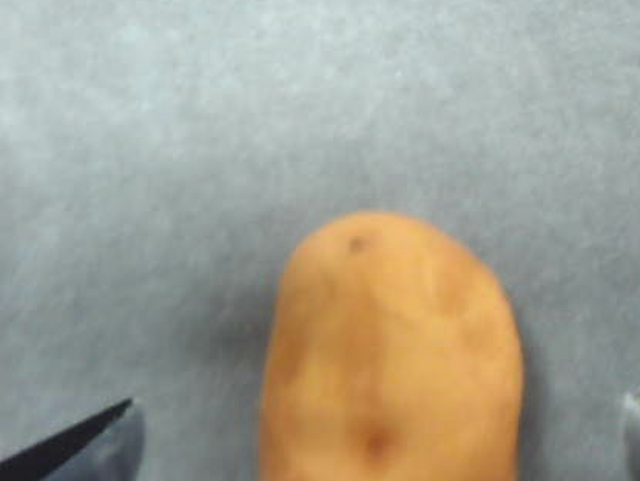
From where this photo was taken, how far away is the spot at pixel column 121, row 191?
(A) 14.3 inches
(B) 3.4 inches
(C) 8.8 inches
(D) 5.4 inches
(C)
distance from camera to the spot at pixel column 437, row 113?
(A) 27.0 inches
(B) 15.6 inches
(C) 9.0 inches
(C)
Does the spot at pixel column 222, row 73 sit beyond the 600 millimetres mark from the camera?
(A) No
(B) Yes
(A)
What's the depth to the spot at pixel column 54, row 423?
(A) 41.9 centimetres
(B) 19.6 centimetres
(B)
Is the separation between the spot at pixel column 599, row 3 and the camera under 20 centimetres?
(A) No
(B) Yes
(A)
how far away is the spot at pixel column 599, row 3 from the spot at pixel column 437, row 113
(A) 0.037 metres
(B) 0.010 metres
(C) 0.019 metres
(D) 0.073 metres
(D)
